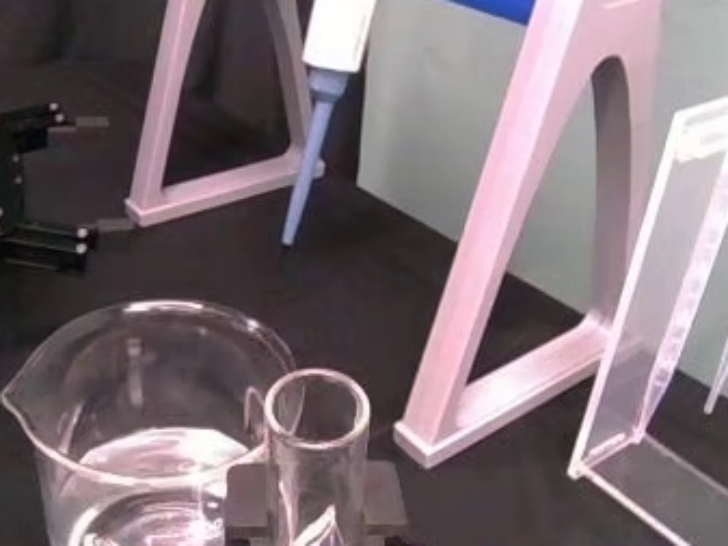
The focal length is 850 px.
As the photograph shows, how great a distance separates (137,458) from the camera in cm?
34.0

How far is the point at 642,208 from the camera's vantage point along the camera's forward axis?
17.58 inches

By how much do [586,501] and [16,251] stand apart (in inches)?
11.70

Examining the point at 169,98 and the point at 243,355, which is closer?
the point at 243,355

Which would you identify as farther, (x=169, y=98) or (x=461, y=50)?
(x=461, y=50)

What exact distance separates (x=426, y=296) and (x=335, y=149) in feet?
1.64

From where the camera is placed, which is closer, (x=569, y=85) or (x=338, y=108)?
(x=569, y=85)

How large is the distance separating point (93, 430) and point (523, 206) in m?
0.20

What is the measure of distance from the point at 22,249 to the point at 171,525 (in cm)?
20.1

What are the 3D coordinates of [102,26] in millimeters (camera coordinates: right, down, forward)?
(-276, -262, 862)

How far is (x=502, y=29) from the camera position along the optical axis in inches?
34.48

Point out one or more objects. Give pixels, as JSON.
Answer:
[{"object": "test tube", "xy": [314, 527]}]

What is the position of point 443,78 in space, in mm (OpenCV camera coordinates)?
(87, -217, 956)

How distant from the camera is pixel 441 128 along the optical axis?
0.98m

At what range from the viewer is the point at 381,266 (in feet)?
1.89

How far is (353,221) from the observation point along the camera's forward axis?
62.3 cm

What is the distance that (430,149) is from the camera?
1.01 metres

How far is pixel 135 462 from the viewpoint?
33.9 centimetres
